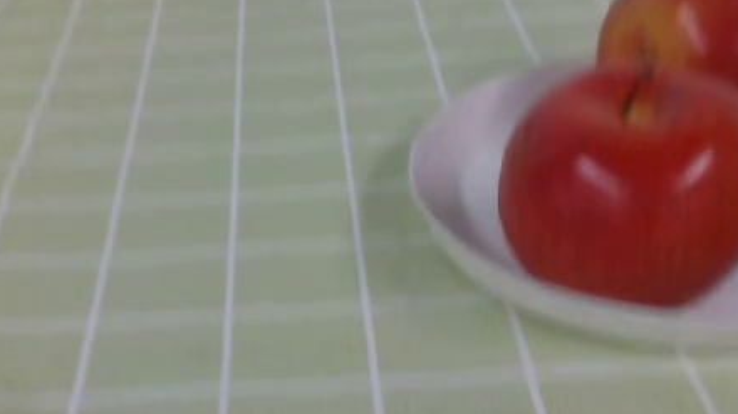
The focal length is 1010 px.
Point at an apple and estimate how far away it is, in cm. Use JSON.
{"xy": [639, 170], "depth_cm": 28.8}
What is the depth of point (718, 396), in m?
0.305
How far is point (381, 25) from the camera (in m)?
0.538
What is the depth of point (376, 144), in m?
0.439
